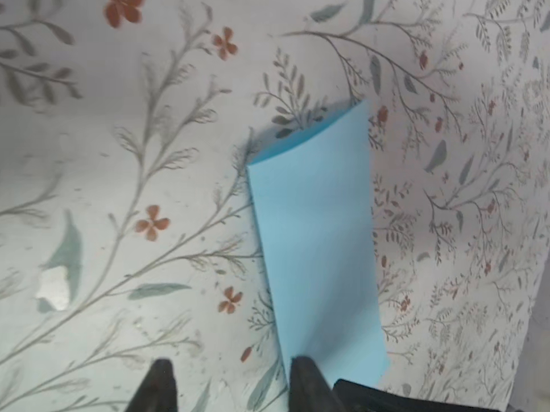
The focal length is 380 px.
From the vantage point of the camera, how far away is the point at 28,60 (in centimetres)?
10.7

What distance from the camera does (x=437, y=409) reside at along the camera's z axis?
204 millimetres

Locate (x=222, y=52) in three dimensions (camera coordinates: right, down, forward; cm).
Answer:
(-2.3, -6.0, 15.2)

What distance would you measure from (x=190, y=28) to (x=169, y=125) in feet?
0.120

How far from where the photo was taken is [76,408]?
0.152 m

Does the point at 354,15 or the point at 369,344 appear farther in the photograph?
the point at 369,344

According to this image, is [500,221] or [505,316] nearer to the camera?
[500,221]

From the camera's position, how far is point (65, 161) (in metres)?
0.123

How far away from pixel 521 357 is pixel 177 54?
0.776 m

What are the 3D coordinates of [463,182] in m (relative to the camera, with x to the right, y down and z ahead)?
(0.165, -0.022, 0.358)

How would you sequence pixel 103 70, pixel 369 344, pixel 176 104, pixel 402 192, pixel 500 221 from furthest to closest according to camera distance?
pixel 500 221, pixel 369 344, pixel 402 192, pixel 176 104, pixel 103 70

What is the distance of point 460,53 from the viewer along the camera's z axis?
11.66 inches

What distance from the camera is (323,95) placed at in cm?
20.2

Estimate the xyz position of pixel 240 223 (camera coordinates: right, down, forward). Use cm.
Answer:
(-1.8, 0.7, 18.5)

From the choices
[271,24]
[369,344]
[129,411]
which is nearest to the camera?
[129,411]

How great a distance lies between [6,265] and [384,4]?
0.726 ft

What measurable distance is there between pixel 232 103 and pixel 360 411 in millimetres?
166

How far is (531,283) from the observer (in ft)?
2.050

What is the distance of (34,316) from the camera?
131 mm

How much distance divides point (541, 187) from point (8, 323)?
605mm

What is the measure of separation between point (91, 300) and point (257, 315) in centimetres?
9.3

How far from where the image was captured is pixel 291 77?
0.601 ft

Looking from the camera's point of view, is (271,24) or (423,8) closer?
(271,24)
